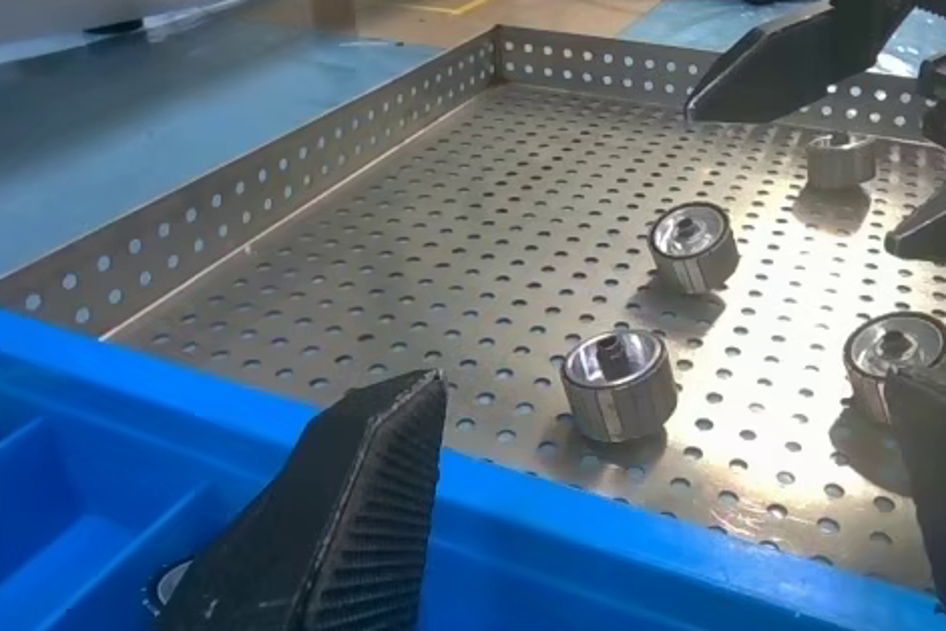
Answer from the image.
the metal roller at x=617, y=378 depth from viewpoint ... 0.262 metres.
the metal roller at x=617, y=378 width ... 0.036 metres.
